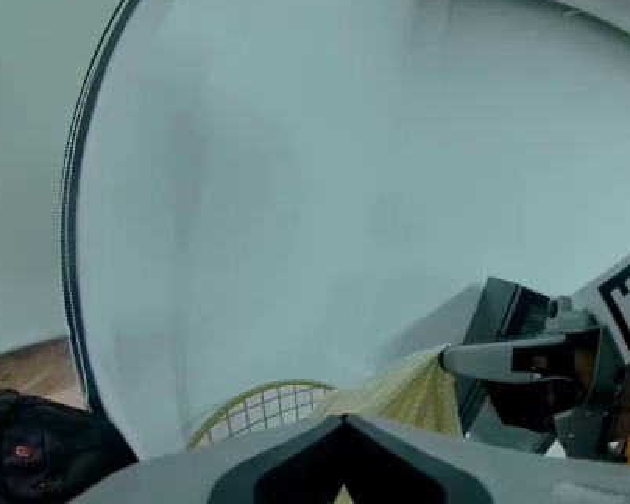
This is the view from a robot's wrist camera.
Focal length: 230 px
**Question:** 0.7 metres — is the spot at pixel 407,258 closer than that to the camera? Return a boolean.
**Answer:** False

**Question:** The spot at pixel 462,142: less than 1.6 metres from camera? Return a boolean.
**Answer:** True

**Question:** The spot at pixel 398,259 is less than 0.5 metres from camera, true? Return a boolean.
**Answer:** False

